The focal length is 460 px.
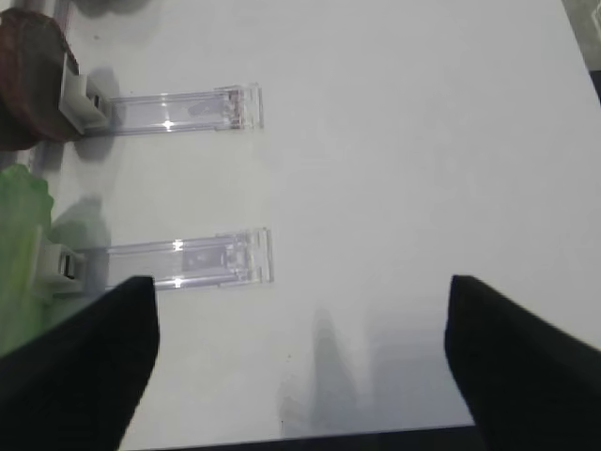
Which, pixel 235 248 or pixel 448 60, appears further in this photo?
pixel 448 60

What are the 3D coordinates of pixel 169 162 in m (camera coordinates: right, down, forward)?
(-0.103, -0.038, 0.353)

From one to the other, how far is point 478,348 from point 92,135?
0.342 meters

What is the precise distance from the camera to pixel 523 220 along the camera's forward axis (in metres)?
0.331

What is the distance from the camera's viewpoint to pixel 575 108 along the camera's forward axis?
1.196 ft

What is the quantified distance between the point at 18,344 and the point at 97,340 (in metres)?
0.212

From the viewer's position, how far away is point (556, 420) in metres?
0.074

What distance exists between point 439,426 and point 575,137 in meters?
0.237

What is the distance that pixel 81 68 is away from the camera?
1.271ft

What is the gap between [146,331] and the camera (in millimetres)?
113

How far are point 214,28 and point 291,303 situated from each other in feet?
0.813

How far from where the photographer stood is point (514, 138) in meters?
0.356

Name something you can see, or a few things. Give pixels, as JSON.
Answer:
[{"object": "clear holders", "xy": [183, 109]}]

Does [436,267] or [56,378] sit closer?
[56,378]

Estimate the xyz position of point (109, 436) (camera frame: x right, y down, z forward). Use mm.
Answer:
(-40, 47, 96)

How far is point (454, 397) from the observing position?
28.7 centimetres

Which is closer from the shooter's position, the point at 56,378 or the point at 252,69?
the point at 56,378

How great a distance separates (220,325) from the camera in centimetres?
30.7
